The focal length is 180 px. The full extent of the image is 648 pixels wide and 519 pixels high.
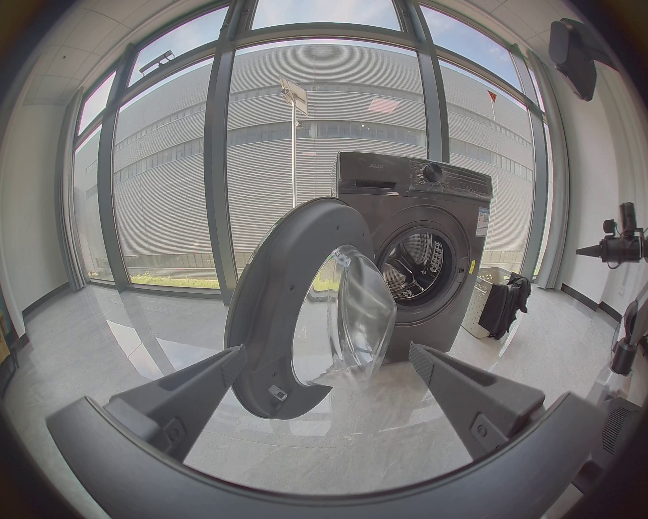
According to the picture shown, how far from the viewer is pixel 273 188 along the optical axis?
3.583ft

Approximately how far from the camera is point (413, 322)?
2.067 ft

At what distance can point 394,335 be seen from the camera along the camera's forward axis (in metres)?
0.643

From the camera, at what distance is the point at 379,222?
508 millimetres

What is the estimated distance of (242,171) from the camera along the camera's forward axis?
41.37 inches

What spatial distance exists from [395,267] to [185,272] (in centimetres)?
160.8

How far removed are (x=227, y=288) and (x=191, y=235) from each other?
0.531 meters

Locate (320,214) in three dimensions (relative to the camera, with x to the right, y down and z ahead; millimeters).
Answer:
(-5, -62, 239)

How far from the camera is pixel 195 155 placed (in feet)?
3.237

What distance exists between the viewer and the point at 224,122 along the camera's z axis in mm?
912

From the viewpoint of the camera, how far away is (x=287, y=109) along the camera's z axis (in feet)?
3.036

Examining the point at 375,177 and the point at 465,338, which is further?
the point at 465,338

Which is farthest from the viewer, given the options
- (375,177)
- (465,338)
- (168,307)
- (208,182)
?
(168,307)

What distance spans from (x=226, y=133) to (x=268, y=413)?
1.460 m

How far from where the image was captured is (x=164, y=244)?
1.190 meters

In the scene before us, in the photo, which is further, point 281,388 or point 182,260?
point 182,260

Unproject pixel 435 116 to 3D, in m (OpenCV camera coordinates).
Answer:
(0.744, -0.951, 0.837)

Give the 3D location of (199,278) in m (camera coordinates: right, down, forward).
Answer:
(-1.039, 0.164, 1.289)

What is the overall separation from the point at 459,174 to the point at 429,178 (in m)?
0.136

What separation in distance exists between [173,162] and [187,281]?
1.002 meters

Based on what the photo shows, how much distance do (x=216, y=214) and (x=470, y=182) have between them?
1304mm

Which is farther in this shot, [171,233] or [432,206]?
[171,233]

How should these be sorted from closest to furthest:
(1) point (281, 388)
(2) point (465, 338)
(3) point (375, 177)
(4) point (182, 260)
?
(1) point (281, 388) → (3) point (375, 177) → (2) point (465, 338) → (4) point (182, 260)
